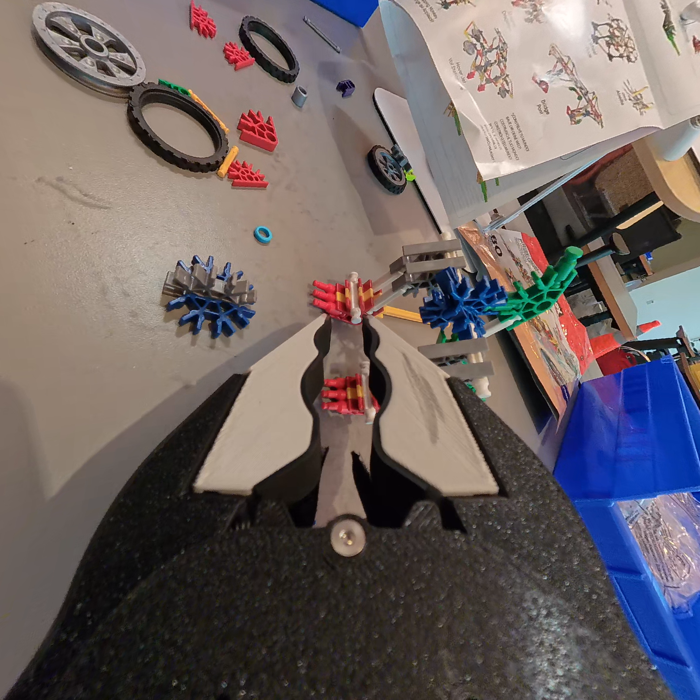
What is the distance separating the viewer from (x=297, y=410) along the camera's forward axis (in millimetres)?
82

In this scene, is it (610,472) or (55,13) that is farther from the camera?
(610,472)

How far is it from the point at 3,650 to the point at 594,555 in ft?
0.456

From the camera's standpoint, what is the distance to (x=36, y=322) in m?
0.097

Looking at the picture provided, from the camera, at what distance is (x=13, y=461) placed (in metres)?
0.085

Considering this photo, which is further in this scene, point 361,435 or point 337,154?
point 337,154

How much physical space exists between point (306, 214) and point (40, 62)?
0.415ft

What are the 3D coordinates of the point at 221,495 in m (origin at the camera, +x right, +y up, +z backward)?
(-0.027, -0.031, -0.062)

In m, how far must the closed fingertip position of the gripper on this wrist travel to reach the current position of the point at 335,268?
0.059

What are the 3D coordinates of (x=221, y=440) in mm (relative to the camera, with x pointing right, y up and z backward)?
(-32, -23, -73)

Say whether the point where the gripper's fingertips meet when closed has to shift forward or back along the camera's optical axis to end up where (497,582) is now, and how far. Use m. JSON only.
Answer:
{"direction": "back", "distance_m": 0.106}

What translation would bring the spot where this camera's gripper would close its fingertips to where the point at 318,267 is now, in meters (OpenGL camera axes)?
(-0.021, 0.037, -0.033)

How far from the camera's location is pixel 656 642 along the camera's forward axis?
23.2 centimetres

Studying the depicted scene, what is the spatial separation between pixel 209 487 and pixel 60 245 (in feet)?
0.365

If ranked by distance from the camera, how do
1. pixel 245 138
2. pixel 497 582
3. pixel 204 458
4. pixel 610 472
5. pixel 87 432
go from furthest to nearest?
1. pixel 610 472
2. pixel 245 138
3. pixel 87 432
4. pixel 204 458
5. pixel 497 582

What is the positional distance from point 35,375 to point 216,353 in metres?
0.055

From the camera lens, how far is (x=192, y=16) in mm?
179

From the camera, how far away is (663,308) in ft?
16.026

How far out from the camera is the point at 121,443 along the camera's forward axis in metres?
0.101

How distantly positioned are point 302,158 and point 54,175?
0.465 ft

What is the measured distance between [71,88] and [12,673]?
0.671 ft

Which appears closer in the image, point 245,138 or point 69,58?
point 69,58

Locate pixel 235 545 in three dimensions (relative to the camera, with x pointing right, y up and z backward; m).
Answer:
(-0.020, -0.033, -0.050)

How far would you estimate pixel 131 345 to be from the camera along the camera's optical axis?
0.366 feet

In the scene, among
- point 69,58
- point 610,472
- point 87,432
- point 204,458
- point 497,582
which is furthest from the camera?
point 610,472

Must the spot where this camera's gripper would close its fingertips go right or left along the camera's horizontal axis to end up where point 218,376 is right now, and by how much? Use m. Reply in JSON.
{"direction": "left", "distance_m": 0.058}

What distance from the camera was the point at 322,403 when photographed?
6.00 inches
